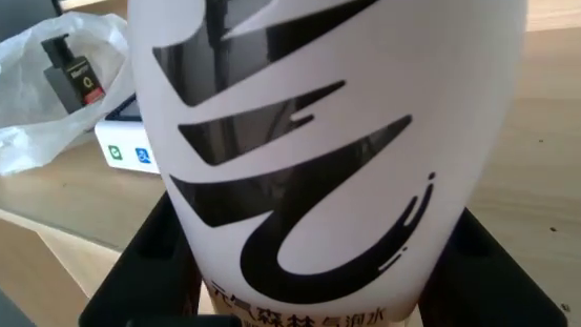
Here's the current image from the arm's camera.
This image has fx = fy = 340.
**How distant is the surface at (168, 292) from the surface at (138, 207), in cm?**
I get 23.8 cm.

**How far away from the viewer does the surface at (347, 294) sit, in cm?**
It's 7.2 cm away.

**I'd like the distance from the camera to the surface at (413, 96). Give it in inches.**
About 2.0 in from the camera.

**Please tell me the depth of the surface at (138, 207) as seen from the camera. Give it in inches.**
About 11.2 in.

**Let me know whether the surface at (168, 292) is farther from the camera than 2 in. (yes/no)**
Yes

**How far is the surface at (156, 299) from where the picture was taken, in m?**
Somewhere near 0.069 m.

